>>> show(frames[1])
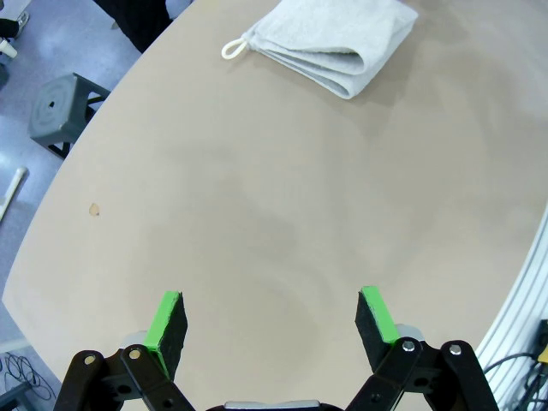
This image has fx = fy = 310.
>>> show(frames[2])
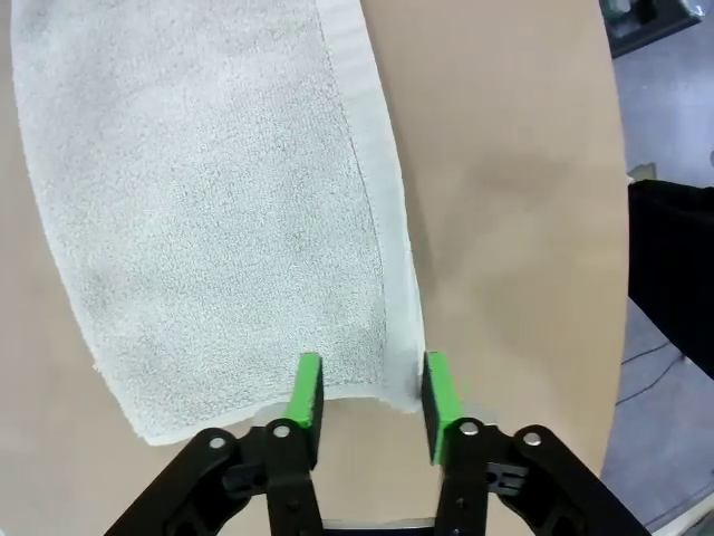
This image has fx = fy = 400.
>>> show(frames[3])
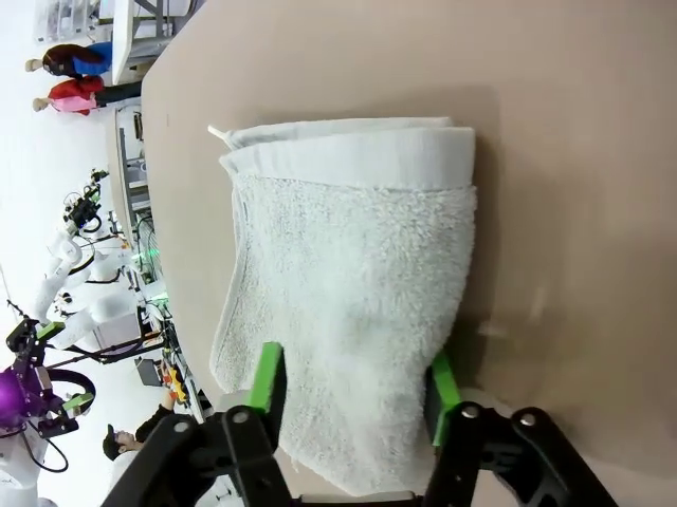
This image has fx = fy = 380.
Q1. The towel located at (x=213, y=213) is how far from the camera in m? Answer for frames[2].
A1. Around 0.17 m

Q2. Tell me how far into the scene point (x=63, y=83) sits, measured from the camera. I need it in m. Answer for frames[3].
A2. Around 3.45 m

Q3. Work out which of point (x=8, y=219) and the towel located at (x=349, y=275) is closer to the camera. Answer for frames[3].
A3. The towel located at (x=349, y=275)

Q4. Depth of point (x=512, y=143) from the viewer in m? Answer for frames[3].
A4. Around 0.11 m

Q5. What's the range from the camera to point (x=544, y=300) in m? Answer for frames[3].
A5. Around 0.11 m

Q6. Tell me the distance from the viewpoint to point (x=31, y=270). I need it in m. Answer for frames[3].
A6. Around 3.67 m

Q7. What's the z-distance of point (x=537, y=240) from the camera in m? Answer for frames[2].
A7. Around 0.19 m

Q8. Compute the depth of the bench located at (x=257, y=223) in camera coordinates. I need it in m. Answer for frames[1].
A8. Around 0.34 m

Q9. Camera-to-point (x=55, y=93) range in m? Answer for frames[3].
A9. Around 3.43 m

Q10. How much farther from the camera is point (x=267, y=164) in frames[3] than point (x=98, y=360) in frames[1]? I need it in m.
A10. 0.09 m

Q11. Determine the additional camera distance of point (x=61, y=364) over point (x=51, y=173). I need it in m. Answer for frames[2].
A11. Around 0.03 m

